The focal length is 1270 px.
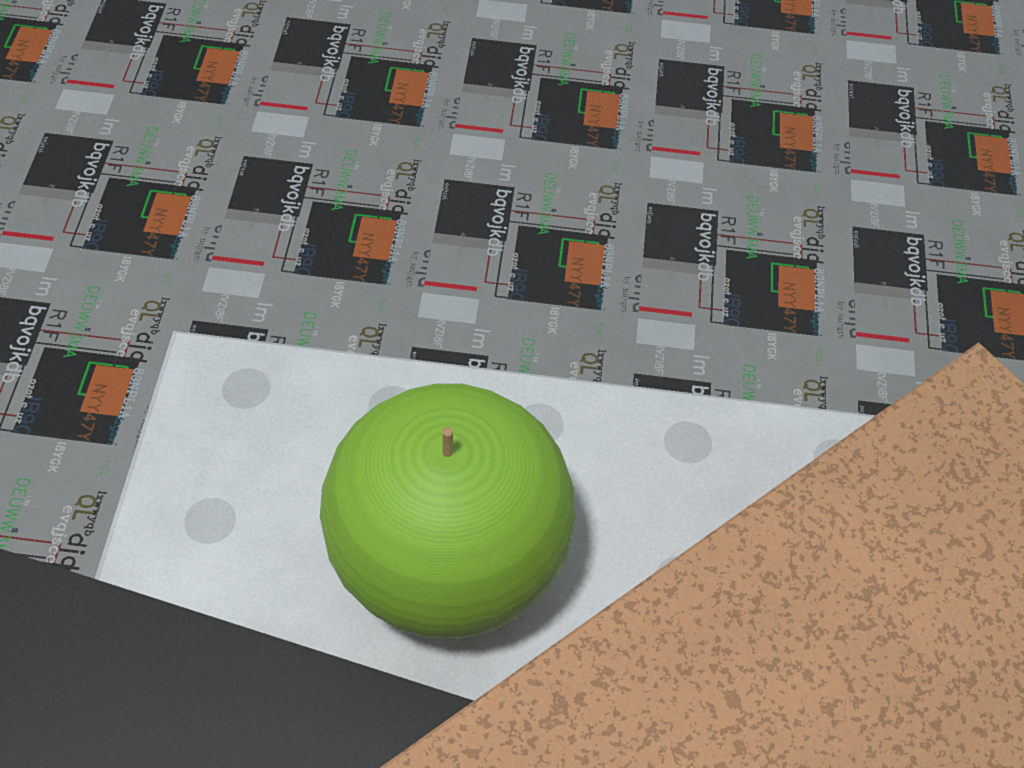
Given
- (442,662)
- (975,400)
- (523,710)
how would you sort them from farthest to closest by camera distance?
(442,662) > (975,400) > (523,710)

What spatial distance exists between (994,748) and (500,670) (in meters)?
0.131

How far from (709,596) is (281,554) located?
5.38 inches

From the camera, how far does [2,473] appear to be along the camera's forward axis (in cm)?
104.3

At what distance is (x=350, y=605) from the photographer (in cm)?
34.8

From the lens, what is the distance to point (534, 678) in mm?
259

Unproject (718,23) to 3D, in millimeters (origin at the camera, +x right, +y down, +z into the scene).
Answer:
(220, -385, 1360)

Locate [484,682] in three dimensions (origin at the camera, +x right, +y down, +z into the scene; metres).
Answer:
(-0.007, 0.079, 0.338)

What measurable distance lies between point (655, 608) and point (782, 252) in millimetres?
971

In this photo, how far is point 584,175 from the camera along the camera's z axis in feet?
4.063

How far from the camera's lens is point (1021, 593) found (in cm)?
27.3

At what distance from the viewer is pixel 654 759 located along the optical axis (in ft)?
0.823

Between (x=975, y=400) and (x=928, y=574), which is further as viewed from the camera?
(x=975, y=400)

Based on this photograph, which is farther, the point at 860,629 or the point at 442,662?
the point at 442,662

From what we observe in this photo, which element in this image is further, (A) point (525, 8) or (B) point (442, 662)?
(A) point (525, 8)

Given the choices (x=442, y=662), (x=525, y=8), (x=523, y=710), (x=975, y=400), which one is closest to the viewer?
(x=523, y=710)

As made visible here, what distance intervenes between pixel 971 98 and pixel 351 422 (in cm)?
111.4

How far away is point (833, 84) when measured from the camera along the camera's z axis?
1.317 m

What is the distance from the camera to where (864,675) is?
0.262 m

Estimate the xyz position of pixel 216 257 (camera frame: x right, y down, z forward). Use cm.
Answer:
(-27.1, -11.6, 116.8)

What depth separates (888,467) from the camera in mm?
288

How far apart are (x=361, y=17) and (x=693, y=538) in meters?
1.092
